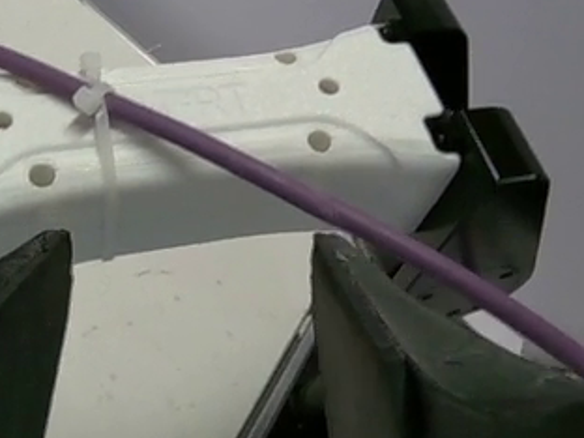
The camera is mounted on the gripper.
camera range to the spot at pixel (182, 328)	62.3 cm
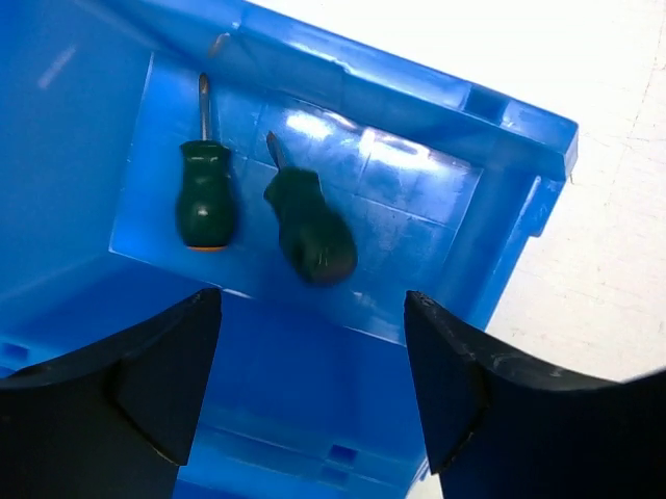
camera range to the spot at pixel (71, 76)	17.3 cm
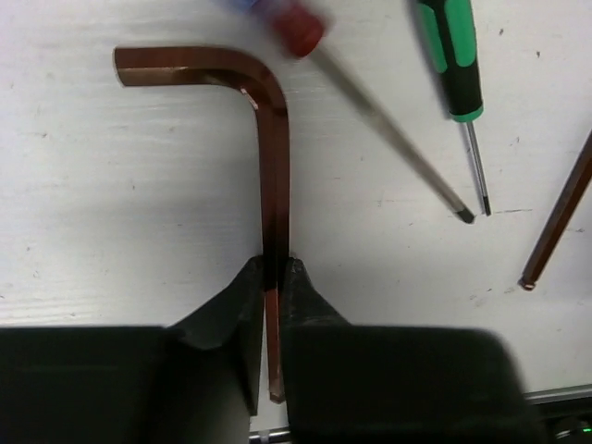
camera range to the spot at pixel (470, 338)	3.4 cm
